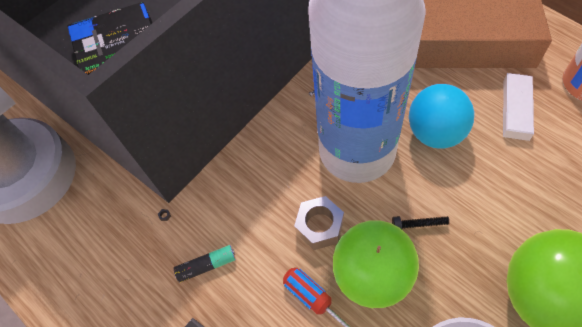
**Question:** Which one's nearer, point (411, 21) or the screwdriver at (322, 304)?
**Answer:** point (411, 21)

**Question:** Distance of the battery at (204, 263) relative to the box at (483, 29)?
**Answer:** 34.8 centimetres

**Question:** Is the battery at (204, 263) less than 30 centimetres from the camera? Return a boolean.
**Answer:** false

